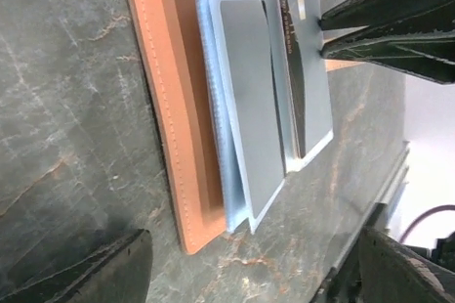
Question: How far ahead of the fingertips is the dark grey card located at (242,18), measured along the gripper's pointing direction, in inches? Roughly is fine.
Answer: 3 in

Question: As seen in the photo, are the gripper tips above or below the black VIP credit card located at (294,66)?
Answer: Below

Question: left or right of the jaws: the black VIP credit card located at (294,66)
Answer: Right

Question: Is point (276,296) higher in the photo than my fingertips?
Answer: No

